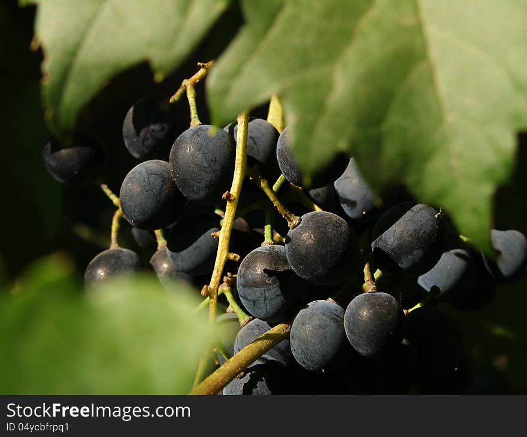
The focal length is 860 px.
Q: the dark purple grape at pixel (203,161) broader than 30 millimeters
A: No
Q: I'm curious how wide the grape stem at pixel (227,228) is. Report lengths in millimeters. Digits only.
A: 2
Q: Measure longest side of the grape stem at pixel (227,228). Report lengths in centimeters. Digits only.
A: 5.8
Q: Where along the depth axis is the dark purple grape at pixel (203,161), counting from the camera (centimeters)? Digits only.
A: 18.8
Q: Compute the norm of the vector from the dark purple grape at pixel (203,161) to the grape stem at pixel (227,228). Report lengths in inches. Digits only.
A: 0.7
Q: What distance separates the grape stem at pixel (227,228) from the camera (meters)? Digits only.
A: 0.181
